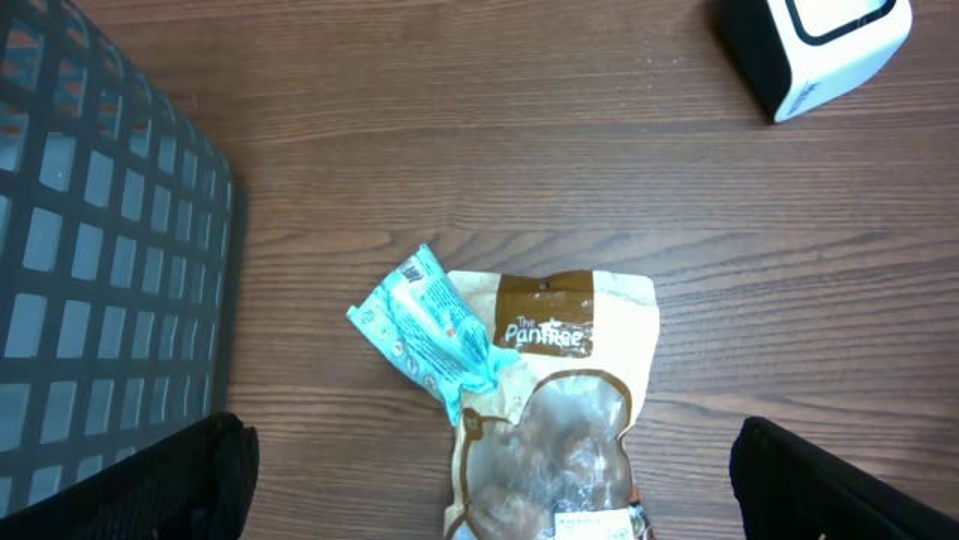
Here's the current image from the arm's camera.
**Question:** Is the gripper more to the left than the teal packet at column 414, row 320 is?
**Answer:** no

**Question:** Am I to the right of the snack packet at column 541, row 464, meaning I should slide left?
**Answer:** no

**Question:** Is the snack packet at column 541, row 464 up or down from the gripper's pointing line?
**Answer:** down

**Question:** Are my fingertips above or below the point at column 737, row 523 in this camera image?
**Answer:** above

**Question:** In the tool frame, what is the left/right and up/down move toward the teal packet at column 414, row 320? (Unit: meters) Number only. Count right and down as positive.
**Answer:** [-0.045, 0.105]

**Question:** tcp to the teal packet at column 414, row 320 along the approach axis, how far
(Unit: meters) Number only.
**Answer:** 0.215

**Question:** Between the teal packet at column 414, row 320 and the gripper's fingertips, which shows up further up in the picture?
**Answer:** the teal packet at column 414, row 320

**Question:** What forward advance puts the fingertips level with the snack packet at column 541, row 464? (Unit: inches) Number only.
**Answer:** 6.2

